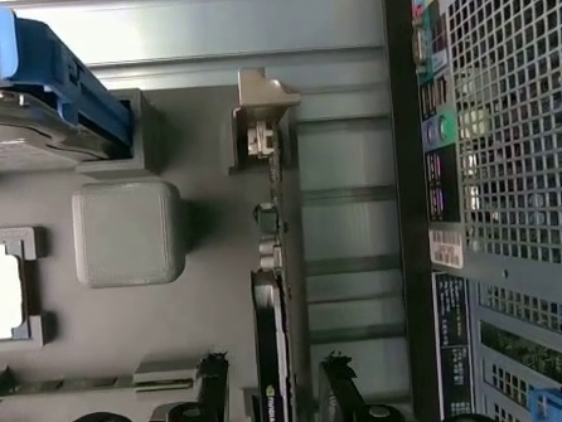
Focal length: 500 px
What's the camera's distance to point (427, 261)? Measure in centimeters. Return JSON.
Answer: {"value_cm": 27.2}
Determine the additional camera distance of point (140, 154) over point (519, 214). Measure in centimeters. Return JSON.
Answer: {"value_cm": 4.2}
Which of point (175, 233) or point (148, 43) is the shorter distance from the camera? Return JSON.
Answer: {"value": "point (175, 233)"}
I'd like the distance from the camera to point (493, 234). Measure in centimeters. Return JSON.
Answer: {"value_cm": 20.7}
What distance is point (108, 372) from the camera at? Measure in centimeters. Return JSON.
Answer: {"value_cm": 26.6}
